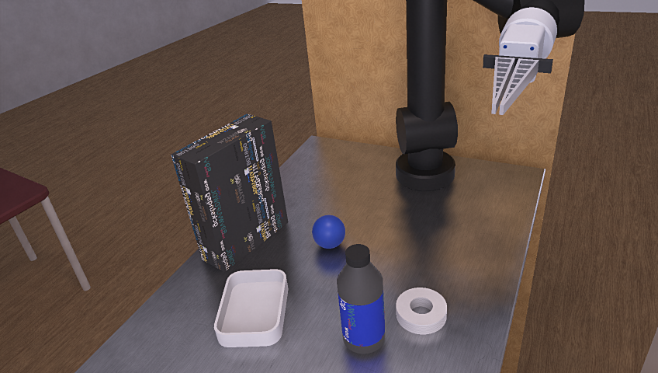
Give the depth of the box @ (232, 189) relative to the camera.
80.5 centimeters

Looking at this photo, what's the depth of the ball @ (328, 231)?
83.6 centimeters

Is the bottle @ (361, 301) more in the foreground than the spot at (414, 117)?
Yes

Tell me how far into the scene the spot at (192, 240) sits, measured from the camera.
219.3 centimeters

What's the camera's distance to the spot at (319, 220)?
85.2 centimeters

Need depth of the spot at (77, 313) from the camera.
188.5 centimeters

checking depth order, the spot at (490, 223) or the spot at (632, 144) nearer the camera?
The spot at (490, 223)

